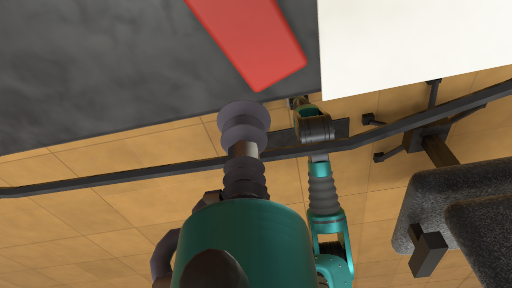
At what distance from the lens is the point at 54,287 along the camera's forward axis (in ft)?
8.722

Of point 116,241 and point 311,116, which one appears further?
point 116,241

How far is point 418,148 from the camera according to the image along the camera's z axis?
1.267 metres

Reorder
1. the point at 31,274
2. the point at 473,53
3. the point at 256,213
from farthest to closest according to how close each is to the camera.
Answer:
1. the point at 31,274
2. the point at 473,53
3. the point at 256,213

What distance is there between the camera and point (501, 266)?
0.592 meters

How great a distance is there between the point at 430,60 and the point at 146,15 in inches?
10.24

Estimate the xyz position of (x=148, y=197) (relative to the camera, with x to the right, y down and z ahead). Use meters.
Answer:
(-0.662, 0.329, 1.661)

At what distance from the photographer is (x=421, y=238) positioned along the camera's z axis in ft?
2.592

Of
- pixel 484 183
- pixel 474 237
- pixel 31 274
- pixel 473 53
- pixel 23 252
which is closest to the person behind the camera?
pixel 473 53

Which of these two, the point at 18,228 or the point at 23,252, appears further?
the point at 23,252

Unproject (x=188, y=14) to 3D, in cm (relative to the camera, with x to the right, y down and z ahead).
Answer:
(-5.6, -10.7, 22.2)

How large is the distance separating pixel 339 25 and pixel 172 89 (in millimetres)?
167

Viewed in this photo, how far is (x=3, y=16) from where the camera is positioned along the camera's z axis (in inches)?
8.57

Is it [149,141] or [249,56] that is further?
[149,141]

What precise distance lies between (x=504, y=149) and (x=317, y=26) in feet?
5.945

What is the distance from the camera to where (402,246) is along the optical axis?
1077 millimetres

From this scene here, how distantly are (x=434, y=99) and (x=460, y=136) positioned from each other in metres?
0.419

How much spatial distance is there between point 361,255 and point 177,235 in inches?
106.18

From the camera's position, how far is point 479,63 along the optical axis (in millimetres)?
262

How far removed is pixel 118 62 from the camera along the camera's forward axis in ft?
0.818

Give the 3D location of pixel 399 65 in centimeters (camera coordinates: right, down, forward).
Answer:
(13.8, -7.6, 26.0)

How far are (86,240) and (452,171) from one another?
7.548ft

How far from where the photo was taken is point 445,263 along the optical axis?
2.628 m
